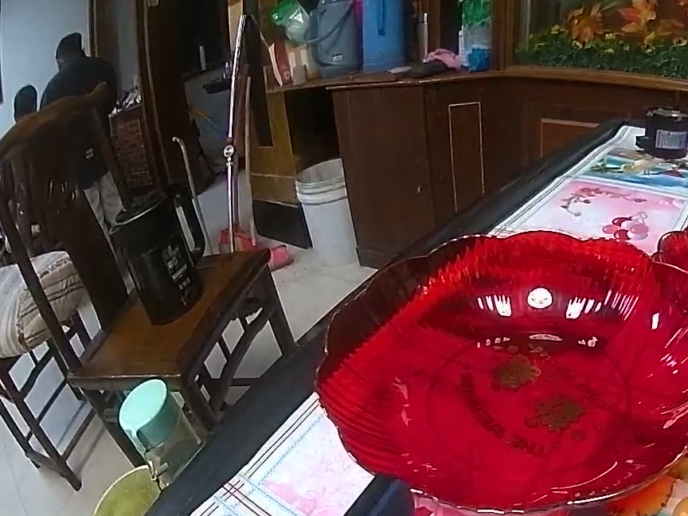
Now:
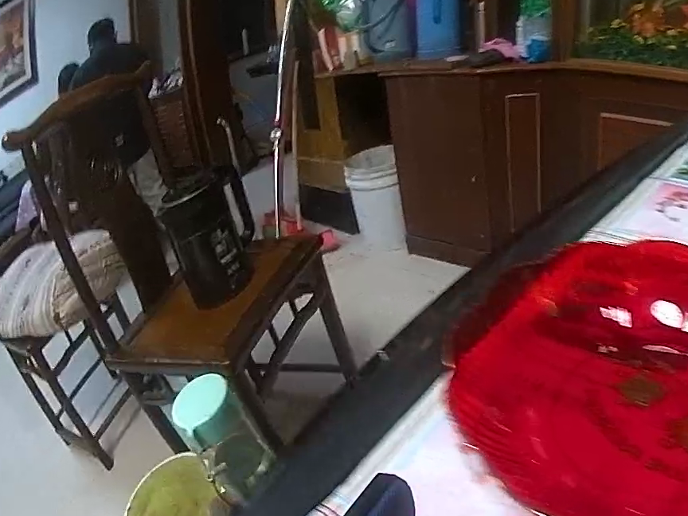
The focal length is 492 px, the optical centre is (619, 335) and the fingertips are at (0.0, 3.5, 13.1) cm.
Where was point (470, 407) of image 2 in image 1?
[350, 392]
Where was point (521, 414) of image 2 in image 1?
[397, 398]
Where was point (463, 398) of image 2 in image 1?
[343, 384]
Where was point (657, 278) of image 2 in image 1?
[534, 267]
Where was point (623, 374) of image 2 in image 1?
[498, 359]
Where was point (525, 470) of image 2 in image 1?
[397, 448]
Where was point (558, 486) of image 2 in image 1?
[425, 462]
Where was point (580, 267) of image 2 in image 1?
[462, 259]
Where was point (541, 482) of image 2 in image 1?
[410, 459]
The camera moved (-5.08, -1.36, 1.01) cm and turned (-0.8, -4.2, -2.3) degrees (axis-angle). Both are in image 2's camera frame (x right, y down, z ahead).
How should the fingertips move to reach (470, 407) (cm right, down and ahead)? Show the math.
In image 1: (350, 392)
Lens distortion: too large to triangulate
Depth ≈ 21.5 cm
Right of the camera ≈ -6.8 cm
Down from the camera ≈ 3.3 cm
From the fingertips = (right, down, depth) - fingertips = (-6.8, 3.3, 21.5) - (0.0, 3.5, 13.1) = (-6.8, -0.2, 8.4) cm
Between the fingers? no
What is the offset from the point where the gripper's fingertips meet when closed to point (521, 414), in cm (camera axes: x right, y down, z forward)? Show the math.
In image 1: (397, 398)
Lens distortion: too large to triangulate
Depth ≈ 23.1 cm
Right of the camera = (x - centre x) × depth / focal length = (521 - 619) × 23.1 / 492 = -4.6 cm
Down from the camera = (y - centre y) × depth / focal length = (414 - 335) × 23.1 / 492 = 3.7 cm
From the fingertips = (right, down, depth) - fingertips = (-4.6, 3.7, 23.1) - (0.0, 3.5, 13.1) = (-4.6, 0.2, 10.0) cm
Between the fingers? no
